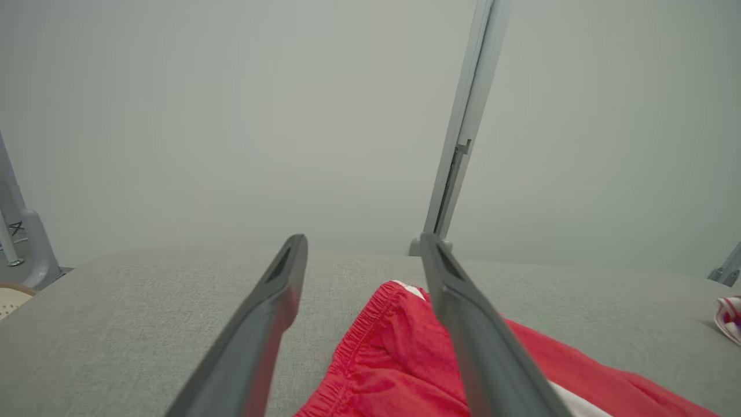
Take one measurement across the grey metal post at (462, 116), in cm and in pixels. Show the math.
True span ≈ 6.8 cm
Edges: (451, 114), (480, 121)
Span in the image = √((480 - 451)² + (121 - 114)²) = 30 px
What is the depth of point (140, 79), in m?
0.550
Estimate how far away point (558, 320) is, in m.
0.310
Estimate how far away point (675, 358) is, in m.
0.275
